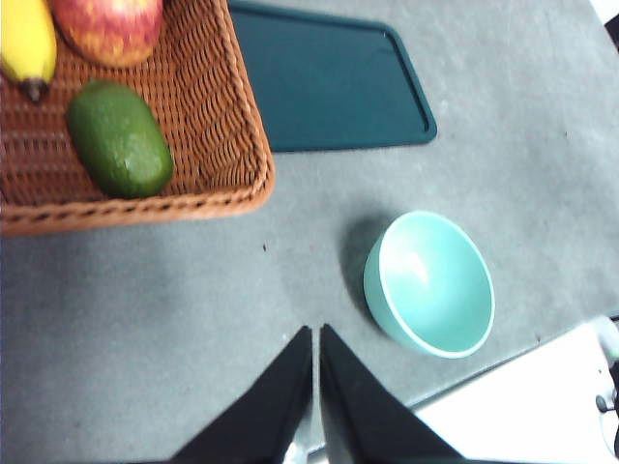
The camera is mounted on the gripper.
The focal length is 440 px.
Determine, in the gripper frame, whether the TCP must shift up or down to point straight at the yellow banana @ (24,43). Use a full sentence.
In gripper coordinates, pointing straight at the yellow banana @ (24,43) requires the gripper to move up.
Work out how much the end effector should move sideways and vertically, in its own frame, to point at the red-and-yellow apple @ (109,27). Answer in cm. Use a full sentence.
The alignment correction needed for the red-and-yellow apple @ (109,27) in the gripper's own frame is 13.5 cm left and 9.6 cm up.
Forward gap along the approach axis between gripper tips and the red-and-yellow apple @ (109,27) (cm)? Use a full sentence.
The fingertips would come level with the red-and-yellow apple @ (109,27) after a forward move of 21.0 cm.
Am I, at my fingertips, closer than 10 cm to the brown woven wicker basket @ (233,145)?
No.
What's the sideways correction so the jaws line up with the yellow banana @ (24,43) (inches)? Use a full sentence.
For the fingers to line up with the yellow banana @ (24,43), the hand should shift 7.0 in left.
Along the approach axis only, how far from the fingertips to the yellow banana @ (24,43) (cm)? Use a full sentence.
The gripper's remaining advance to be level with the yellow banana @ (24,43) is 18.4 cm.
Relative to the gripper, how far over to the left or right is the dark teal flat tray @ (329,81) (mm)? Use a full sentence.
Relative to the jaws, the side-to-side position of the dark teal flat tray @ (329,81) is 12 mm right.
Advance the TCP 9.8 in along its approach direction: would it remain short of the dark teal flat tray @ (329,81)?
Yes.
